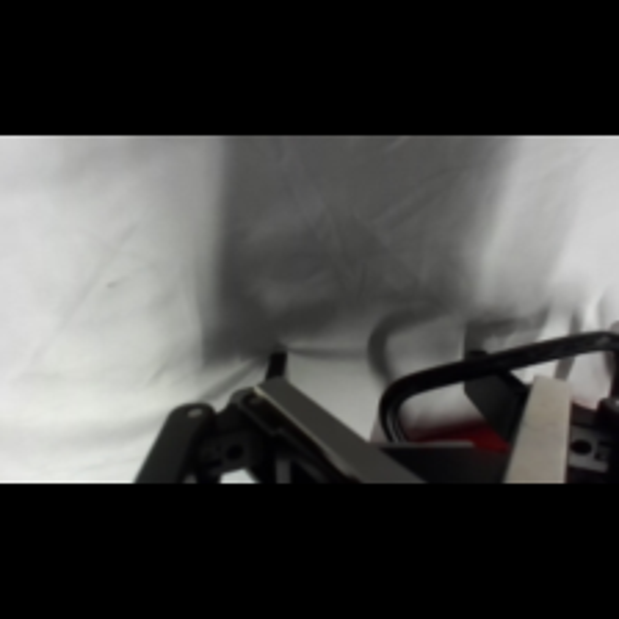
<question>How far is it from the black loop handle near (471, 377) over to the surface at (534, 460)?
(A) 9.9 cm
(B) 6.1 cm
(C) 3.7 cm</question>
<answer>B</answer>
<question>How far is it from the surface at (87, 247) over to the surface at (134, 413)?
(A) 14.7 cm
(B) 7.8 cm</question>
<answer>B</answer>
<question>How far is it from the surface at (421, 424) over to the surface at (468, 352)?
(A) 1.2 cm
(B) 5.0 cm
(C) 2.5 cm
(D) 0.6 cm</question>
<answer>B</answer>
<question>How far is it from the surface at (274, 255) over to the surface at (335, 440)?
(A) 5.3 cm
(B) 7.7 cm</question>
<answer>B</answer>
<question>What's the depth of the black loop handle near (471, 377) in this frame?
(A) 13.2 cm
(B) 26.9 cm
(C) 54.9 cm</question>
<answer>A</answer>
